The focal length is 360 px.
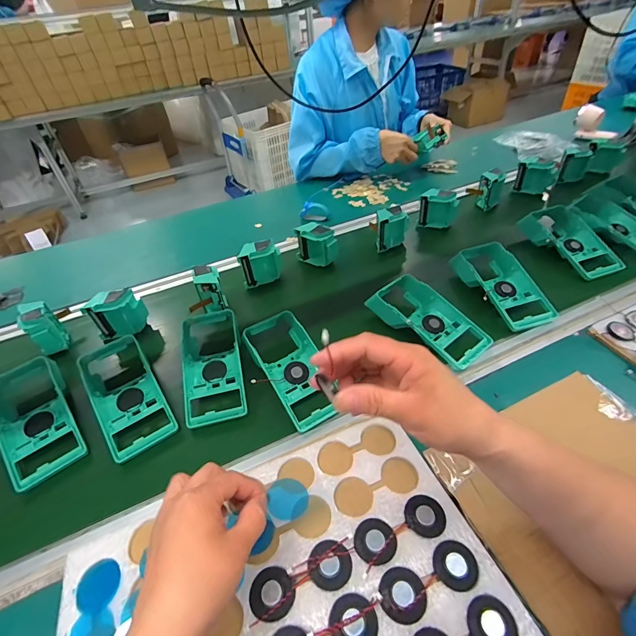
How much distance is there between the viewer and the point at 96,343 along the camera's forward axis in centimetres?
64.6

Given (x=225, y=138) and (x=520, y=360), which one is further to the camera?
(x=225, y=138)

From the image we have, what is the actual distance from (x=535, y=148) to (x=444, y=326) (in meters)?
0.868

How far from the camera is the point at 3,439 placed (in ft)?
1.512

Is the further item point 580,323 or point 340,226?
point 340,226

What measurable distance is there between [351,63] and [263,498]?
1.071m

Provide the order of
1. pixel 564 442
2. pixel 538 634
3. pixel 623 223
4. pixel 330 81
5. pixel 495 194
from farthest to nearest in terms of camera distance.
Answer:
pixel 330 81 → pixel 495 194 → pixel 623 223 → pixel 564 442 → pixel 538 634

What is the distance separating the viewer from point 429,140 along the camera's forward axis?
0.986m

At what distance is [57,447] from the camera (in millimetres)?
478

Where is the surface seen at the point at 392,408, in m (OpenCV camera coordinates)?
(0.052, 0.062, 0.246)

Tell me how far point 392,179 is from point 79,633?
107.0 cm

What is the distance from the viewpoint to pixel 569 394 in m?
0.458

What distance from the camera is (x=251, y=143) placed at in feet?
7.707

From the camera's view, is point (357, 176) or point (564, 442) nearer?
point (564, 442)

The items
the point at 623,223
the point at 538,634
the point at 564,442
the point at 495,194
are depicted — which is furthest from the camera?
the point at 495,194

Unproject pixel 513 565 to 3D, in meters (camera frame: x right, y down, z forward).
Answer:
(0.183, 0.231, 0.335)

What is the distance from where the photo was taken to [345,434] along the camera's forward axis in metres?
0.374

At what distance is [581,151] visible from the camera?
89.9 cm

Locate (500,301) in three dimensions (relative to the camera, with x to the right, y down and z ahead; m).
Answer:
(0.302, -0.028, 0.590)

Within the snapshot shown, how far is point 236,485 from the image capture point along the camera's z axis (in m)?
0.274

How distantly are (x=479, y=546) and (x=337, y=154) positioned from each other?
3.187ft

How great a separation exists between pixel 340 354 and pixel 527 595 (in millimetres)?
288

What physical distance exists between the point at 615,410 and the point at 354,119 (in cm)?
95.5
